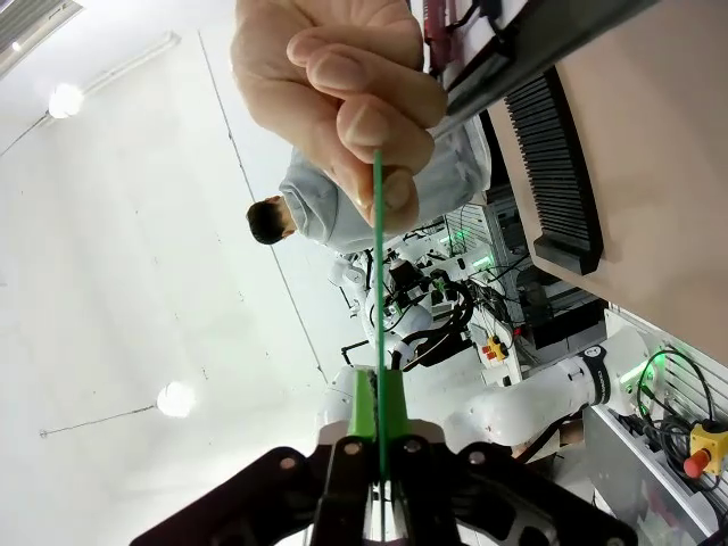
- Please identify which of the spot at pixel <259, 419> and the spot at pixel <658, 313> is nearest the camera.
= spot at pixel <658, 313>
- Distance of the spot at pixel <703, 137> from the lens? (in meters) Just the number.
= 0.28
- distance camera the spot at pixel <77, 149>
(in meters) Just the number.
= 4.31
- Measure how much further back the spot at pixel <176, 433> is relative to the spot at pixel <176, 101>. (in meters) Just the number.
= 1.02
- Depth of the spot at pixel <80, 349> from the viewer? (in meters) Just the number.
= 4.74
- I'd like to know the distance between the spot at pixel <77, 149> and the spot at pixel <176, 433>. (in meters) Just the number.
= 4.35
- From the spot at pixel <80, 349>, how far is the spot at pixel <259, 419>? (in meters) Just the number.
= 2.81
